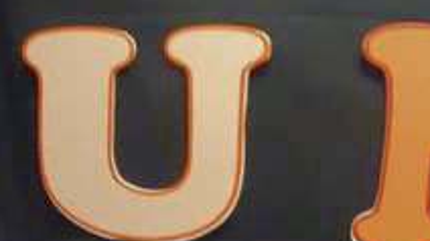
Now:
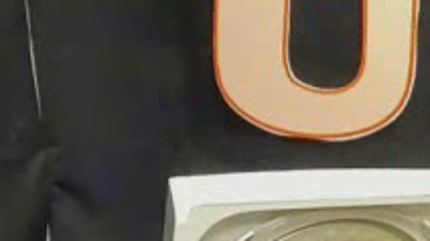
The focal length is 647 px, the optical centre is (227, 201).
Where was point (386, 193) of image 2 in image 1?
out of view
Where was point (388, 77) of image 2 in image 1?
[216, 176]
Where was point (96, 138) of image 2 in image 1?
out of view
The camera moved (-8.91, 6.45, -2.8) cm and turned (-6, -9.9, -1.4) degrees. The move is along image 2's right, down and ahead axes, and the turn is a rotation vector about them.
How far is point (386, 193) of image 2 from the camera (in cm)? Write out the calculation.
Same point in image 1: out of view, so can't triangulate
Depth ≈ 42.0 cm
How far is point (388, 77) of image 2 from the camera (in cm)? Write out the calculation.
Same point in image 1: (216, 176)
Lens distortion: too large to triangulate
Depth ≈ 83.5 cm
